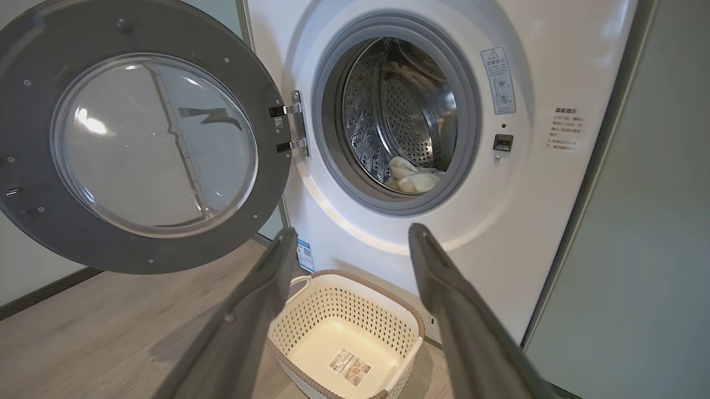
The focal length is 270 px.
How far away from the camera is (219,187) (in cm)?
50.3

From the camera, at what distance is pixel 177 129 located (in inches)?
16.93

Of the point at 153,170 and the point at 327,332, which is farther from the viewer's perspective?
the point at 327,332

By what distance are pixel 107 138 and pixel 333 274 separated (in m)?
0.480

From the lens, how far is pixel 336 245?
0.667 metres

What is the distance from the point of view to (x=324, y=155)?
572mm

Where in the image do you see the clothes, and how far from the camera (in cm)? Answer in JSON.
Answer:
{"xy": [413, 177], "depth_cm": 61.2}

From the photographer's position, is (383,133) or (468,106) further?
(383,133)

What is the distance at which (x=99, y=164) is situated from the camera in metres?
0.378

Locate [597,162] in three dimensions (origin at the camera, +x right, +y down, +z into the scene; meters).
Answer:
(0.264, -0.038, 0.283)

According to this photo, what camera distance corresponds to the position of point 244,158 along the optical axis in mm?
509

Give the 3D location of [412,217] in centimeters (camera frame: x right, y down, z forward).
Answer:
(11.1, 3.6, 49.9)

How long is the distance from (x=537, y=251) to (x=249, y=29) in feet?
2.078

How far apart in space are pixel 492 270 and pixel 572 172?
187mm

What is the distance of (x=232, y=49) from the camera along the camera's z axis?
1.410 ft

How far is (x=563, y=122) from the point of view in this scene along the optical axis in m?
0.285

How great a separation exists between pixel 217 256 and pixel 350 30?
0.478m

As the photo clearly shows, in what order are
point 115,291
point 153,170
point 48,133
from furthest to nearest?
point 115,291 → point 153,170 → point 48,133
